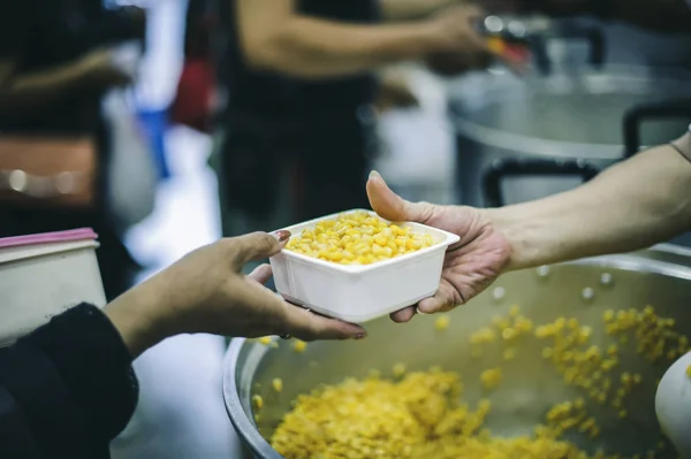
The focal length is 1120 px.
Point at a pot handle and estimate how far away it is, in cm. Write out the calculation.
Location: (530, 170)
Edges: (483, 182), (594, 166)
Size in the image = √((594 - 483)² + (182 - 166)²) = 112 px
Actual size ≈ 11.4 cm
Depth = focal length · actual size / size in the image = 1120 · 11.4 / 112 = 114.0 cm
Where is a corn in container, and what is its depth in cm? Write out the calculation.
Location: (362, 278)
Edges: (276, 285), (440, 267)
Size in the image = √((440 - 276)² + (285 - 267)²) = 165 px
Actual size ≈ 12.3 cm
Depth = focal length · actual size / size in the image = 1120 · 12.3 / 165 = 83.5 cm
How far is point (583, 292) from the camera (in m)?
1.11
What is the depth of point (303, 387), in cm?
104.4
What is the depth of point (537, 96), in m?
1.62
